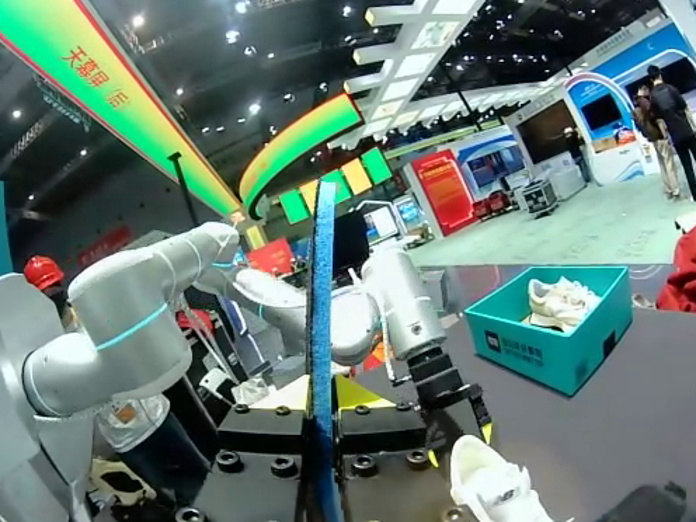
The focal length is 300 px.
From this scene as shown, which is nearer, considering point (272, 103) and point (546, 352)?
point (546, 352)

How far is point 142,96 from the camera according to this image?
4044 mm

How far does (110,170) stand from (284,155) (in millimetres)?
4739

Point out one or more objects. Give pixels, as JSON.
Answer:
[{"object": "insole", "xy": [324, 366]}]

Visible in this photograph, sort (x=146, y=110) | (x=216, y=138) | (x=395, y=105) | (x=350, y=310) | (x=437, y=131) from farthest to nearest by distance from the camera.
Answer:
1. (x=437, y=131)
2. (x=395, y=105)
3. (x=216, y=138)
4. (x=146, y=110)
5. (x=350, y=310)

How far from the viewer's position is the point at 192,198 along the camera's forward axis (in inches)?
289.42

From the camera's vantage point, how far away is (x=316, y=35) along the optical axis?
5.173m

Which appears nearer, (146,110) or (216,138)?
(146,110)

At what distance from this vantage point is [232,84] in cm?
557.3

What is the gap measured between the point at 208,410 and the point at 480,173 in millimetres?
8358

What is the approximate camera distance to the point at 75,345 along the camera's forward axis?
0.833 feet

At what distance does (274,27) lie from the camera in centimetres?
454.3

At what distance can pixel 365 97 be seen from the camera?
25.487 feet

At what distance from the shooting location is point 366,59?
619.6cm

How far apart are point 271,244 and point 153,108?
4.612 metres

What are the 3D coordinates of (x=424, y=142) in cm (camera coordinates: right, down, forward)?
(245.6, -372.8, 866.2)

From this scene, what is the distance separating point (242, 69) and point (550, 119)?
7.248 metres

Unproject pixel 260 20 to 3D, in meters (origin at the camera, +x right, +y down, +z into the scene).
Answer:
(-1.580, -4.770, 4.235)
